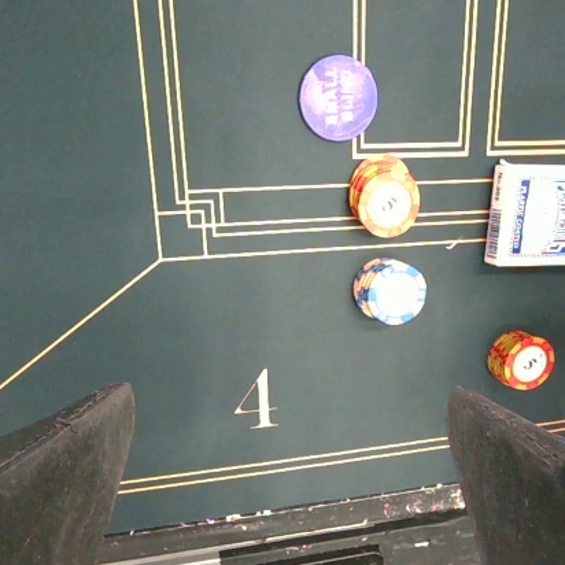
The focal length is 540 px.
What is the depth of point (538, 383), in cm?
39.1
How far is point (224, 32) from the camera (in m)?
0.299
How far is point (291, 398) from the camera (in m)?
0.375
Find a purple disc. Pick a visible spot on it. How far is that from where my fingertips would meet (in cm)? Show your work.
Where the fingertips would meet: pixel (288, 399), depth ≈ 14.9 cm
Purple disc: pixel (338, 89), depth ≈ 31.7 cm
Forward = object depth - fingertip depth = 31.7 - 14.9 = 16.8 cm
Right of the fingertips ≈ 2.7 cm
Down from the fingertips ≈ -16.2 cm
Straight-line distance = sqrt(forward^2 + right^2 + down^2) = sqrt(16.8^2 + 2.7^2 + (-16.2)^2) = 23.5 cm
